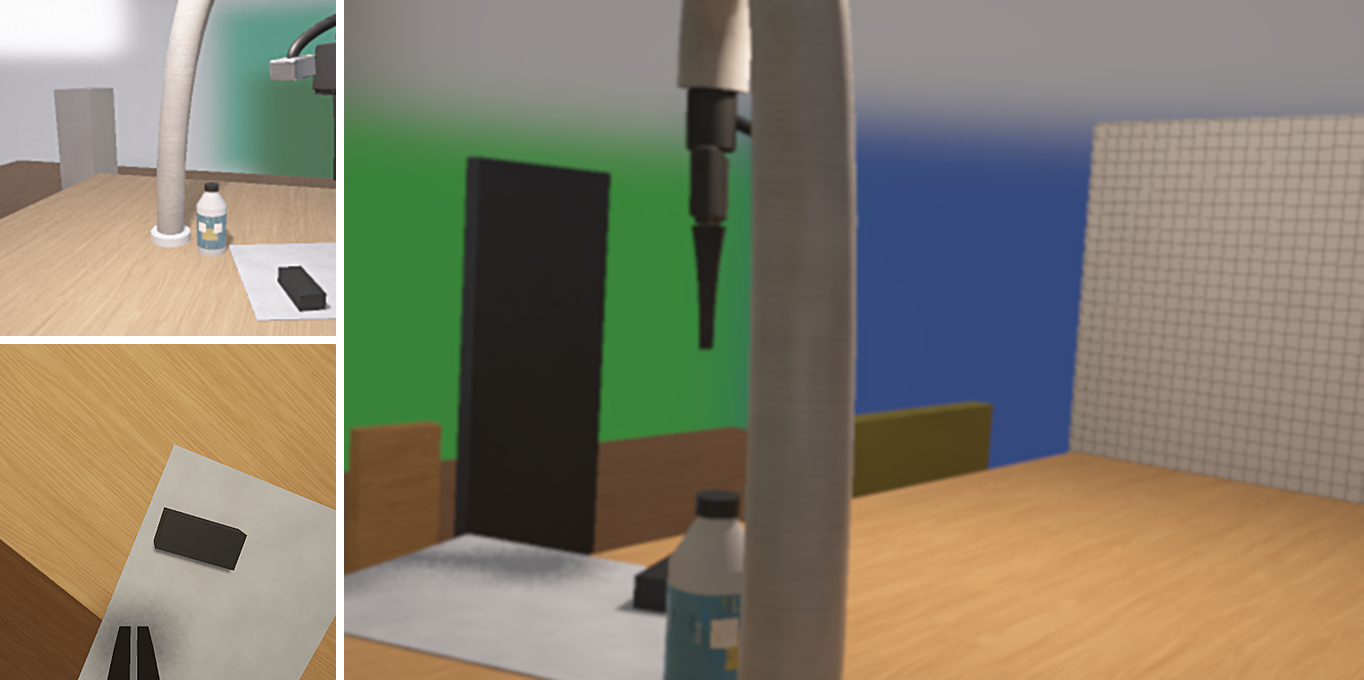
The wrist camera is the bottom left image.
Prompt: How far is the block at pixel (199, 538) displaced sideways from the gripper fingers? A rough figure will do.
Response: 7 centimeters right

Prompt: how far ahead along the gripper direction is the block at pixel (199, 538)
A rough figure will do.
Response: 18 centimeters

